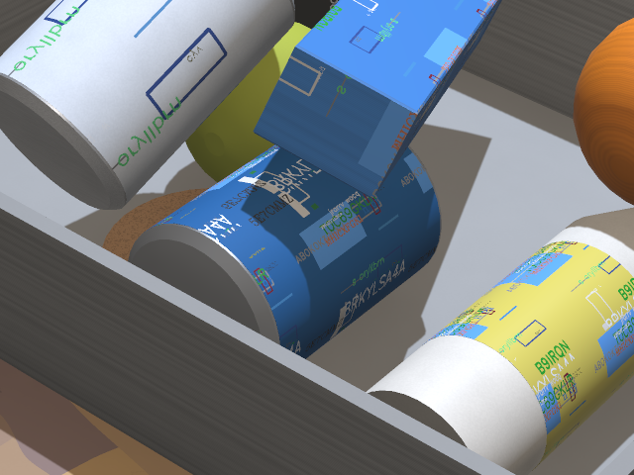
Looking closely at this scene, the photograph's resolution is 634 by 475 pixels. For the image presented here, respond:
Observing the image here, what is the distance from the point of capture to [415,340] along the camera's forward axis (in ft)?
2.77

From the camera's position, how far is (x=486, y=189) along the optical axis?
3.048 ft

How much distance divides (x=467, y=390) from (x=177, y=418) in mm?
110

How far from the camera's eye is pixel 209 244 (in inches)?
29.95

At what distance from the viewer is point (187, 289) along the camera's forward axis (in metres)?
0.78

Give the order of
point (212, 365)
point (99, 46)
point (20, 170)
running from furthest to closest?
point (20, 170)
point (99, 46)
point (212, 365)

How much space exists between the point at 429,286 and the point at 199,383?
15.3 cm

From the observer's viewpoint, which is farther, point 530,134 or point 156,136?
point 530,134

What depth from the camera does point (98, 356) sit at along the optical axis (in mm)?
783

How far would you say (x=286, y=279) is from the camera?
0.77 meters

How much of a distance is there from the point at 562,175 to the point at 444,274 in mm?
94

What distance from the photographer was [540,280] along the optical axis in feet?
2.56

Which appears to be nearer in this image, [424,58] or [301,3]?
[424,58]

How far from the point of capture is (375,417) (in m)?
0.70

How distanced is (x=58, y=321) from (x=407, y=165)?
0.15 metres

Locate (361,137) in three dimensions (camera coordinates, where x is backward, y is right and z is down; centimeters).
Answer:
(-75.7, 1.6, -3.6)

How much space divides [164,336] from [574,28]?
0.29m

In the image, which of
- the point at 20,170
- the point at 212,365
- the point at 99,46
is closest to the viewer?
the point at 212,365

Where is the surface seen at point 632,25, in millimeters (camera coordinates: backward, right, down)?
(-808, 120, -81)

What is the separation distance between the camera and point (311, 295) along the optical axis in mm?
774

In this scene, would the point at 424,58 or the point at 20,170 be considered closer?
the point at 424,58

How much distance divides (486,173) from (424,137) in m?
0.04

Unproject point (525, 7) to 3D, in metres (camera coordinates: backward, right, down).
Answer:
(-0.965, 0.095, -0.105)
